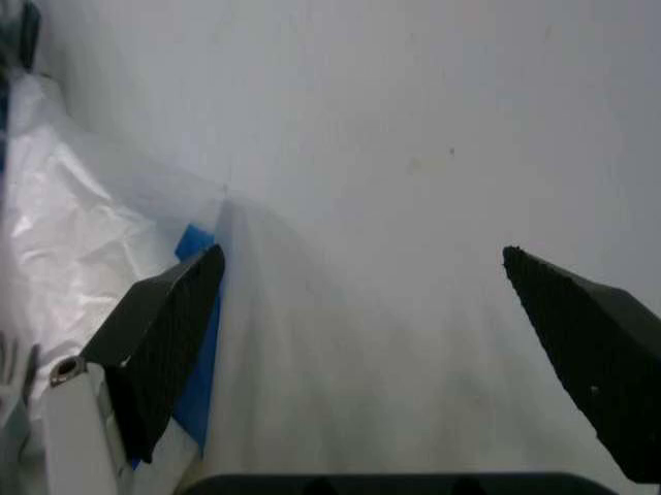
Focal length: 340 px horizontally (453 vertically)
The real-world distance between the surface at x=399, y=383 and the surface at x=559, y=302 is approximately 10.4cm.
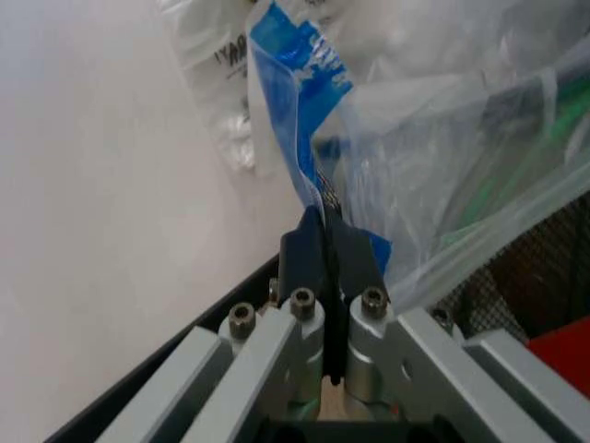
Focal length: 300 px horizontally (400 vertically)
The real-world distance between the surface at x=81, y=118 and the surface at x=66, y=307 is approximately 18.9cm.
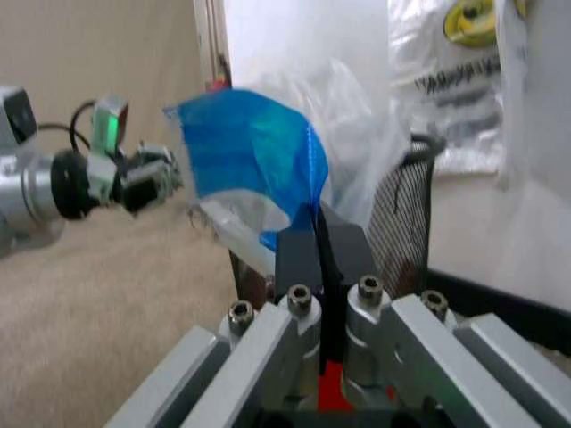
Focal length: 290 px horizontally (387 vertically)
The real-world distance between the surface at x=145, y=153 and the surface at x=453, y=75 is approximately 46.6cm.
